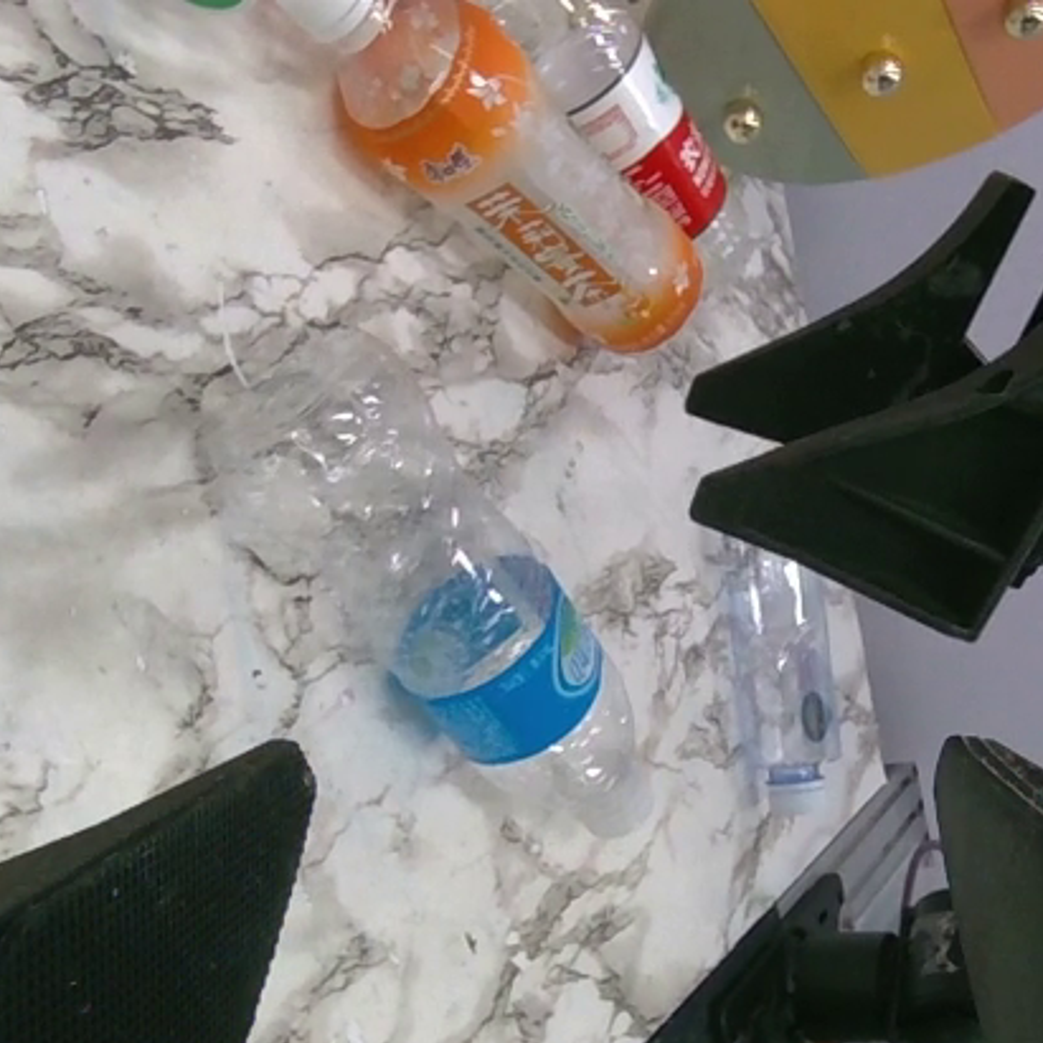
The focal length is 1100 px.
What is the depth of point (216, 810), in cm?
11.8
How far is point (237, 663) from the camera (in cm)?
32.6
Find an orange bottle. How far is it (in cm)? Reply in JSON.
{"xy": [450, 115], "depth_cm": 37.1}
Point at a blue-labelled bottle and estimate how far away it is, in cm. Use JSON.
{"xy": [351, 506], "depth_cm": 37.8}
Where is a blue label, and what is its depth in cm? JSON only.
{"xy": [508, 716], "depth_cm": 36.3}
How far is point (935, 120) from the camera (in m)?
0.614
